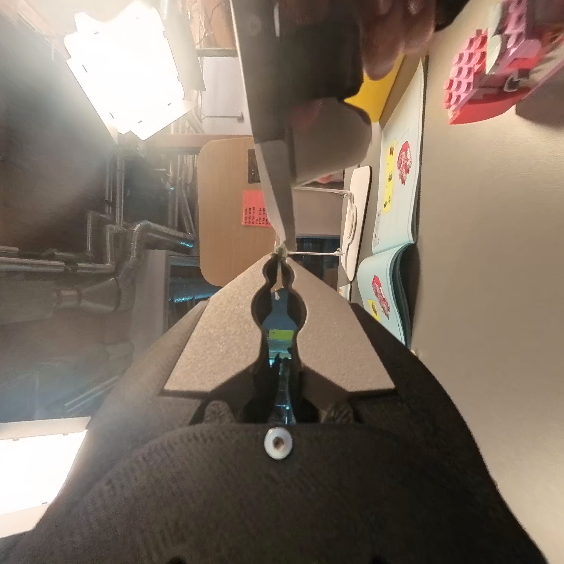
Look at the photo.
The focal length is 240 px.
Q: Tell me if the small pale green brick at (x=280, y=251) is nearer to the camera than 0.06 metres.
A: No.
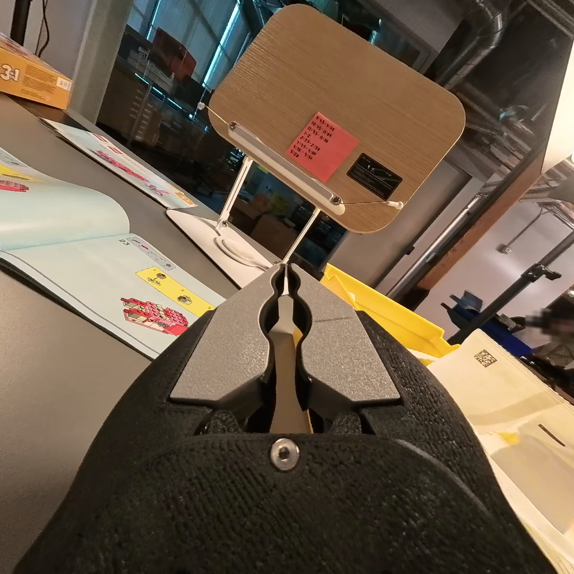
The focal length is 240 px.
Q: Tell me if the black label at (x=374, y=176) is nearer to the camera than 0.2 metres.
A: No.
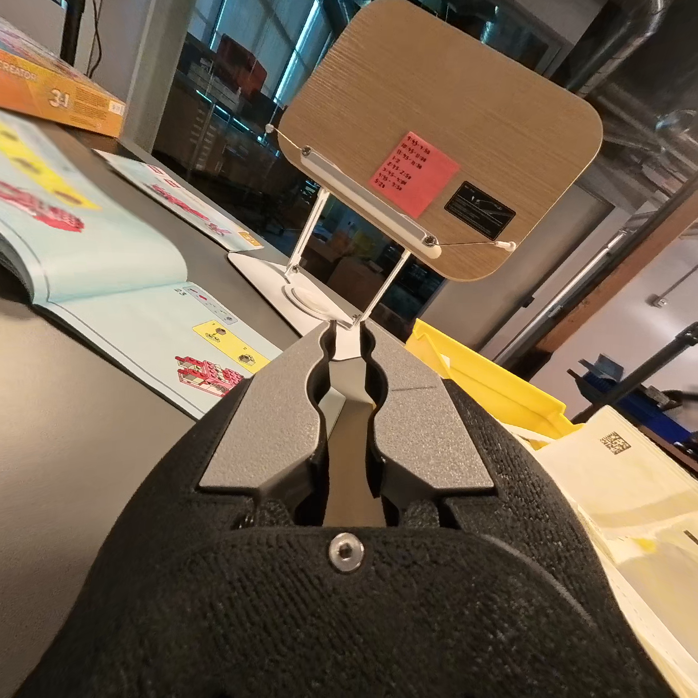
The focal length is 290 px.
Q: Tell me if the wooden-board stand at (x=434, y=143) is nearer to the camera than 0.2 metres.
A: No.
